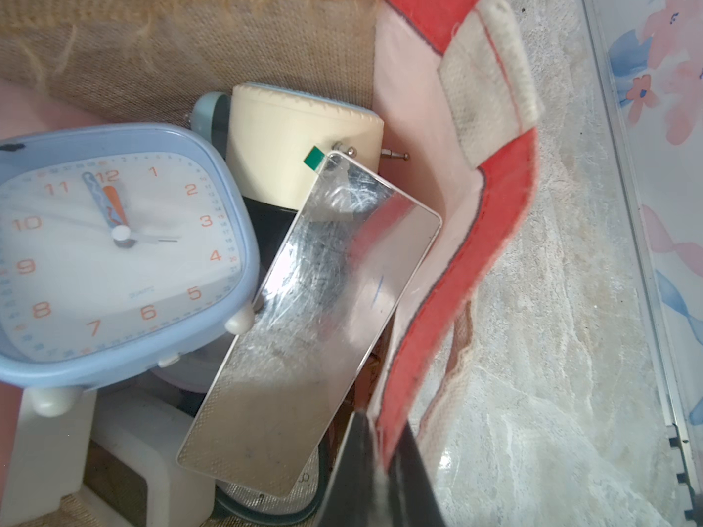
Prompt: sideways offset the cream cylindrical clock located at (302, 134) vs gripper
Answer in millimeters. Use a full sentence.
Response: The left/right displacement of the cream cylindrical clock located at (302, 134) relative to the tool tip is 46mm left.

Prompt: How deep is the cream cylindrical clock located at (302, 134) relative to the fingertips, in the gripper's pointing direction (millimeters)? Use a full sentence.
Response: The remaining forward travel before the fingers are even with the cream cylindrical clock located at (302, 134) is 107mm.

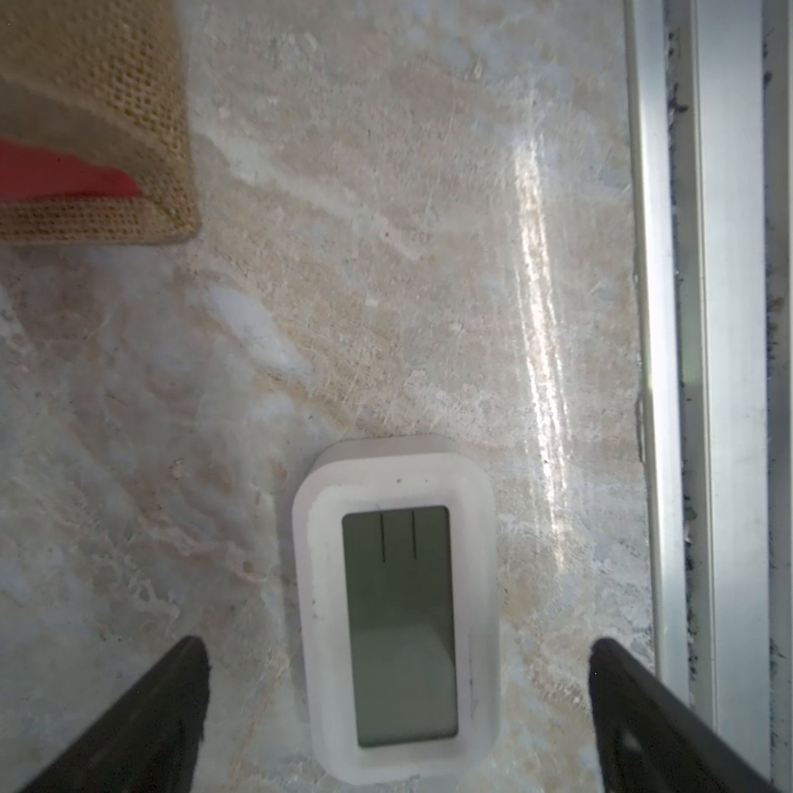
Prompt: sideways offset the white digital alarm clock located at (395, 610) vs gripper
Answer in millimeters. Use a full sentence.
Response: The left/right displacement of the white digital alarm clock located at (395, 610) relative to the tool tip is 4mm left.

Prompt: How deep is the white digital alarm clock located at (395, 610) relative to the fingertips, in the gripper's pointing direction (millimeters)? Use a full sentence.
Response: The remaining forward travel before the fingers are even with the white digital alarm clock located at (395, 610) is 19mm.

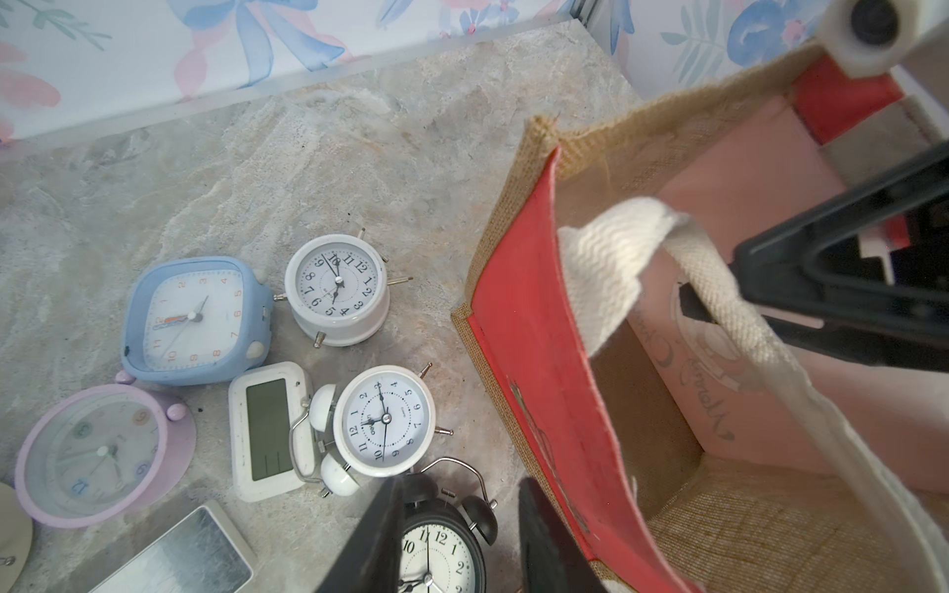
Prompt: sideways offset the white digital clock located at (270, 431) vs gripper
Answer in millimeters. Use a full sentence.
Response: The left/right displacement of the white digital clock located at (270, 431) relative to the tool tip is 149mm left.

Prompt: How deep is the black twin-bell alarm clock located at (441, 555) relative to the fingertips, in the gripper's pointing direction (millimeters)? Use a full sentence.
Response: The remaining forward travel before the fingers are even with the black twin-bell alarm clock located at (441, 555) is 75mm.

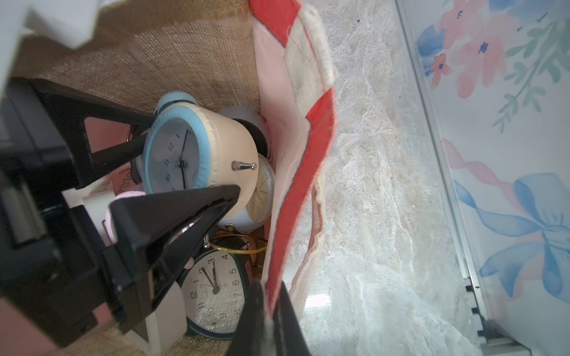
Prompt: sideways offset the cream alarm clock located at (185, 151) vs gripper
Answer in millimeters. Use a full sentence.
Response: The left/right displacement of the cream alarm clock located at (185, 151) relative to the tool tip is 72mm left.

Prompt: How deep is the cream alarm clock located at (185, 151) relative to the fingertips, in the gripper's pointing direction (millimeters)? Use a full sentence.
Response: The remaining forward travel before the fingers are even with the cream alarm clock located at (185, 151) is 85mm.

